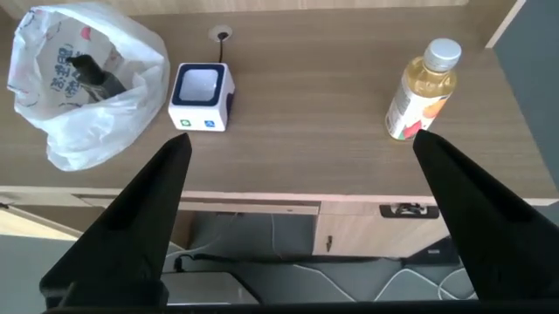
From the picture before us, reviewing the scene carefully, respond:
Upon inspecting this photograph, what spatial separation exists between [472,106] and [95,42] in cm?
76.6

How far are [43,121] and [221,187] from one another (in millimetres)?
287

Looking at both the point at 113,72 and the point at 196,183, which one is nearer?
the point at 196,183

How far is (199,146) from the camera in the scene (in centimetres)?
52.1

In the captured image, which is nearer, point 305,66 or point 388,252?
point 305,66

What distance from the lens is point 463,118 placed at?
0.523 metres

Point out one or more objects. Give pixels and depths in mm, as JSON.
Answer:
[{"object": "scanner", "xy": [201, 96], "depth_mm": 501}, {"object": "bottle", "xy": [419, 92], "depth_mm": 392}]

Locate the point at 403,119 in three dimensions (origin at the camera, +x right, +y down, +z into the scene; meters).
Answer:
(0.191, -0.057, 0.443)

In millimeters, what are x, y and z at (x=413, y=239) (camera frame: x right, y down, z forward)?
(361, 228, 773)

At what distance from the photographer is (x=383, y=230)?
702 mm

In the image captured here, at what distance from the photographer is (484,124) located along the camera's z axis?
515 mm

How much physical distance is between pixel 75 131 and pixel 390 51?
612 mm

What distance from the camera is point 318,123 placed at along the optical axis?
53.1 centimetres

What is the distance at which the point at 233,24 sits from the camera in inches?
26.83

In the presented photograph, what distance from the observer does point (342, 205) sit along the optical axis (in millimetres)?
547

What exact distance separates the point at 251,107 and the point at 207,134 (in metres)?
0.099

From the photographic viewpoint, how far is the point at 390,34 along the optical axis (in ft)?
2.095

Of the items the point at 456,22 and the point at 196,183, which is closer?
the point at 196,183
